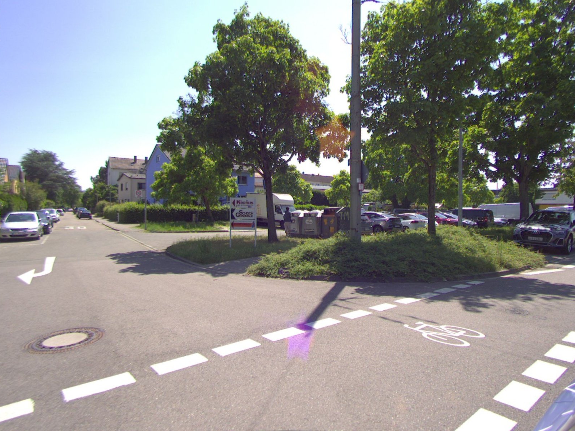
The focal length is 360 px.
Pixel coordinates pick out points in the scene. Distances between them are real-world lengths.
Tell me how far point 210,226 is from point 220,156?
9941mm

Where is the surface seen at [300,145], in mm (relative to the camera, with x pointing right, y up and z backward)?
(681, 3407, -17957)

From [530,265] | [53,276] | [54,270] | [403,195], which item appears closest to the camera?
[53,276]

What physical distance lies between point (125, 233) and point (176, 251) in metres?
11.8

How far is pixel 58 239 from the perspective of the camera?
726 inches

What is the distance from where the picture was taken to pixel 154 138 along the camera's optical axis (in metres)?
14.1

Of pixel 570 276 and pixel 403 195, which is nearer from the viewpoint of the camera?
pixel 570 276

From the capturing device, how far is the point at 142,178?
67331mm

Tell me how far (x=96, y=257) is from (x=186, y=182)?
19.2 m

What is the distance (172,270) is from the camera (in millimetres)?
9317

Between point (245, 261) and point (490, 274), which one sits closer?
point (490, 274)

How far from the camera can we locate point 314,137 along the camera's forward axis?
17.0 meters

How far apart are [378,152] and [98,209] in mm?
50408

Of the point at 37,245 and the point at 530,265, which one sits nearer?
the point at 530,265

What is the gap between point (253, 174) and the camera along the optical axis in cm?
2086

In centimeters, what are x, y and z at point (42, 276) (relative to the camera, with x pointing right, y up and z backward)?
(-581, -139, -851)

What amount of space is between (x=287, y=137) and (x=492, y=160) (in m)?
11.7

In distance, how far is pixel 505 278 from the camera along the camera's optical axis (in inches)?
329

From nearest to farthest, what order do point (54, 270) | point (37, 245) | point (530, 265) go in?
point (54, 270)
point (530, 265)
point (37, 245)

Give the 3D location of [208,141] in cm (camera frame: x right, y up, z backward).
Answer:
(-316, 286, -1434)

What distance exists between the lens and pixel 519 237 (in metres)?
14.4

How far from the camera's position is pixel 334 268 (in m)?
8.45

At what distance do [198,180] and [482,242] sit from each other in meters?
22.9
